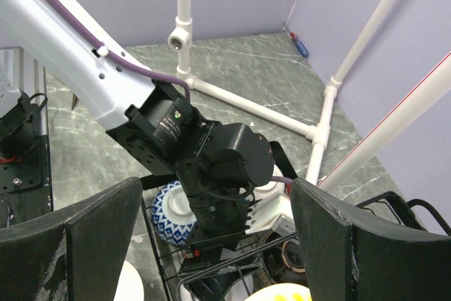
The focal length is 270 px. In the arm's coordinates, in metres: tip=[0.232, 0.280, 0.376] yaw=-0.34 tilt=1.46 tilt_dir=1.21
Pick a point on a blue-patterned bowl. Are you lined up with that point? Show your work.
Blue-patterned bowl: at (173, 219)
Spot straight below the gripper: (187, 282)
Gap right in the image ≈ -0.031 m
Gap up in the image ≈ 0.081 m
Image right, in the arm's axes = (cos(yaw), sin(yaw)) = (cos(-0.34), sin(-0.34)) = (0.943, -0.333)
Image up, in the arm's axes = (-sin(yaw), cos(yaw)) = (0.333, 0.943)
Move = gap right × image right + gap up × image up = -0.031 × (0.943, -0.333) + 0.081 × (0.333, 0.943) = (-0.002, 0.087) m
Goal = tip + move = (0.232, 0.280) + (-0.002, 0.087) = (0.230, 0.367) m
Distance to move = √((-0.002)² + 0.087²) = 0.087 m
Lined up (within 0.02 m)? 0.087 ≥ 0.02, so no
